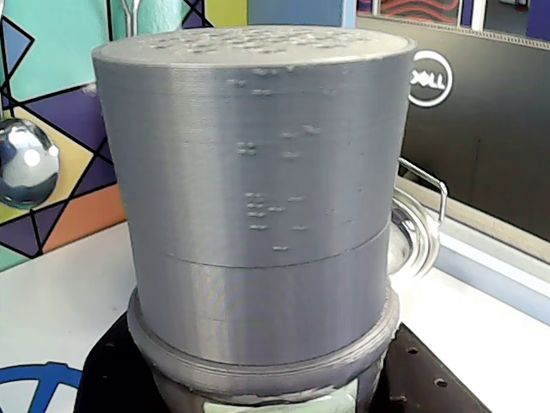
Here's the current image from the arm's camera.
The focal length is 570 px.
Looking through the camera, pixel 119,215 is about 28 centimeters away.
